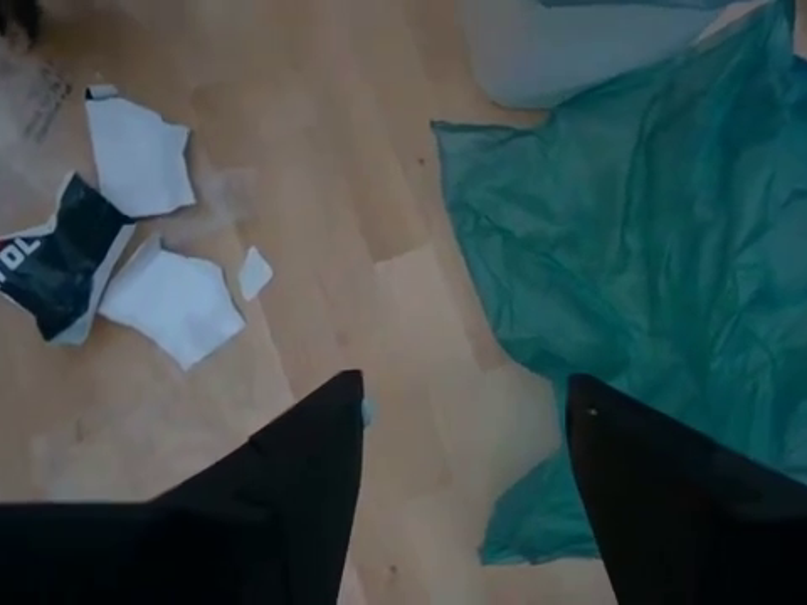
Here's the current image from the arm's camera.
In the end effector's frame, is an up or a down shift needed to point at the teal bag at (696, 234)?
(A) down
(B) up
(A)
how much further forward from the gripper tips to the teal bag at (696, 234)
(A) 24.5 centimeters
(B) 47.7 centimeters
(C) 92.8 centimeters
(A)
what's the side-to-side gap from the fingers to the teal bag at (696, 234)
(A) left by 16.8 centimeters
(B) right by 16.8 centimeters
(B)
